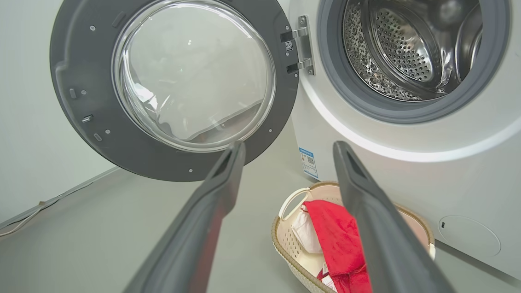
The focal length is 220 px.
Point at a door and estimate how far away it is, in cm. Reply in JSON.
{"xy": [78, 53], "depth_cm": 34.4}
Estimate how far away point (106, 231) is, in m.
0.810
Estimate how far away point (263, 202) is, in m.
0.801
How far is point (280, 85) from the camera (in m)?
0.538
